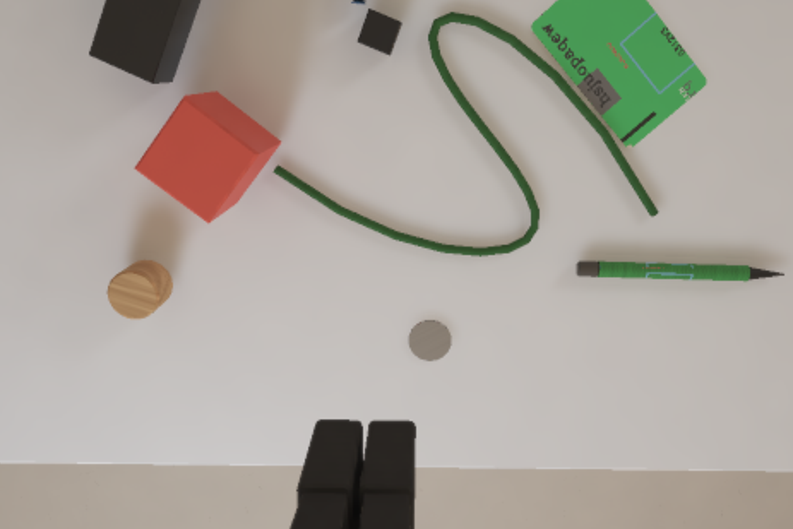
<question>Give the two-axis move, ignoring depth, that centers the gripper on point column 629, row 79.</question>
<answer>Right: 12.0 cm and up: 5.6 cm.</answer>
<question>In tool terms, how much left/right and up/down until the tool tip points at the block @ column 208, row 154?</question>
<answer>Left: 9.1 cm and up: 2.5 cm.</answer>
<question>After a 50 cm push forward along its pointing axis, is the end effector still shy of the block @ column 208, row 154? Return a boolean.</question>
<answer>False</answer>
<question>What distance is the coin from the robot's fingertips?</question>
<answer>30.9 cm.</answer>
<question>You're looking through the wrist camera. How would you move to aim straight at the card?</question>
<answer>Right: 11.4 cm and up: 7.0 cm.</answer>
